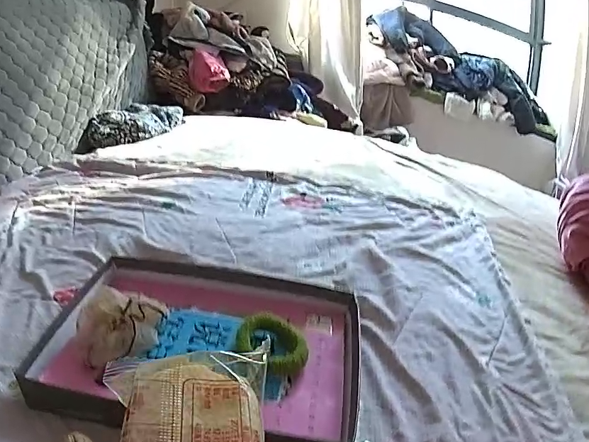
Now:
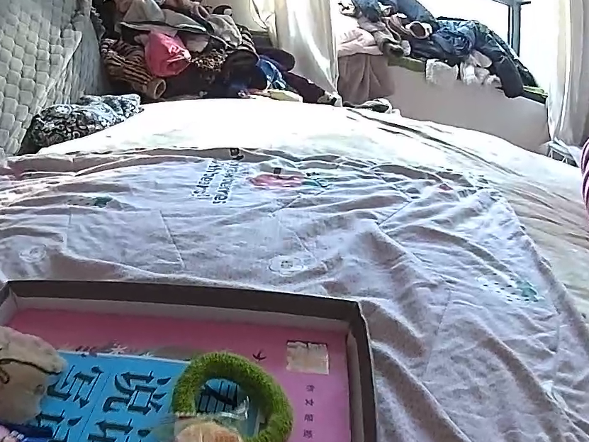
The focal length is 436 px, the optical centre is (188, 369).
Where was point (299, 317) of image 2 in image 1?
[316, 299]
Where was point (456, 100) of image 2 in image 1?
[471, 133]
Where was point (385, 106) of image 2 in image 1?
[403, 135]
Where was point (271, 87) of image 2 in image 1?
[299, 110]
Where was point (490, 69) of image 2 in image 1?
[506, 107]
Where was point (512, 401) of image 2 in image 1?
[454, 364]
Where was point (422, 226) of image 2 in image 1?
[409, 247]
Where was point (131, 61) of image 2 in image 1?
[176, 75]
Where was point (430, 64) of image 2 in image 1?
[449, 97]
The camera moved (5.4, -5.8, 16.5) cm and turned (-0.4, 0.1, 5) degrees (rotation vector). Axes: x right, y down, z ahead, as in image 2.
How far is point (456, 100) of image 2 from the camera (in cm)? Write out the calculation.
Same point in image 1: (471, 133)
Lens distortion: too large to triangulate
Depth by eye ~ 179.7 cm
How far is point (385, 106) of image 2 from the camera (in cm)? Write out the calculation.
Same point in image 1: (403, 135)
Lens distortion: too large to triangulate
Depth by eye ~ 171.5 cm
